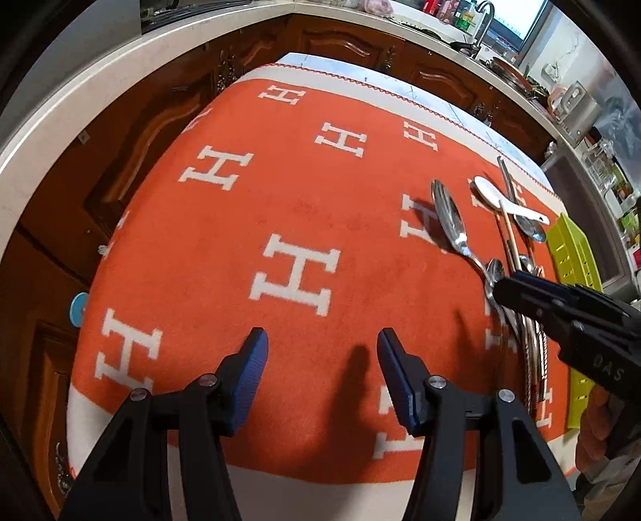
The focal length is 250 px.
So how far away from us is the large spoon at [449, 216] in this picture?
approx. 16.9cm
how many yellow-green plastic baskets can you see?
just one
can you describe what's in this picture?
a black two-jawed gripper is held over an orange and white patterned cloth in a kitchen, with a bunch of spoons and other utensils lying on the right next to a yellow-green basket.
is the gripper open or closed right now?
it's open, with a wide gap between its two jaws.
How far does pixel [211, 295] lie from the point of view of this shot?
approx. 13.2cm
